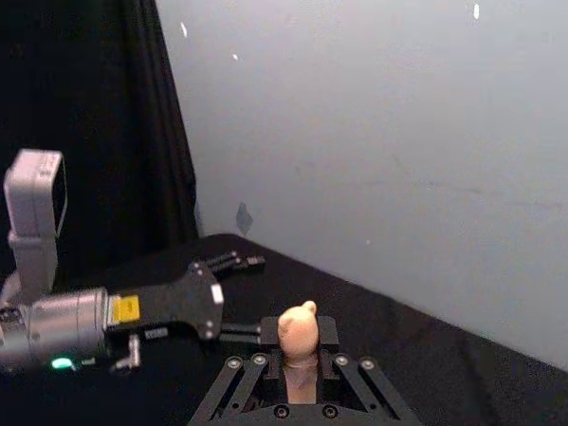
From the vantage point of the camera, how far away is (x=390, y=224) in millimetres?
517

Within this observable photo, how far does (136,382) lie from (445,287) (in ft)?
1.31

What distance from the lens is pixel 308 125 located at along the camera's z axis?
586 millimetres

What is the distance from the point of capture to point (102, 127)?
0.86 m

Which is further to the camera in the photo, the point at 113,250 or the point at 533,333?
the point at 113,250

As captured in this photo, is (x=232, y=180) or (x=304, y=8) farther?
(x=232, y=180)

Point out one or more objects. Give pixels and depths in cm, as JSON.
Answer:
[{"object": "stirring spoon", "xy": [299, 332], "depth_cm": 14.3}]

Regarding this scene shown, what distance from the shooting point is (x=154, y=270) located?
70.3cm

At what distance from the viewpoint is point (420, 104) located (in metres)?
0.44

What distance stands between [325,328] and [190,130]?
2.676 ft

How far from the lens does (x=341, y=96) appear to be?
1.710 feet

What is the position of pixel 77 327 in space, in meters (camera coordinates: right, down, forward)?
(-0.160, 0.089, 0.286)

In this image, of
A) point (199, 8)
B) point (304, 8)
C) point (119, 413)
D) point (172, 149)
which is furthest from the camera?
point (172, 149)

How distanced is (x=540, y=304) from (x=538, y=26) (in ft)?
0.90

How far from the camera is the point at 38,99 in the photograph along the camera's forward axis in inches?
30.75

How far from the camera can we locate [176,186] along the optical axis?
0.92m

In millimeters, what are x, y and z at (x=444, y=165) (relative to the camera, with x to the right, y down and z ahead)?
(187, -56, 436)

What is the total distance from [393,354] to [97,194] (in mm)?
756
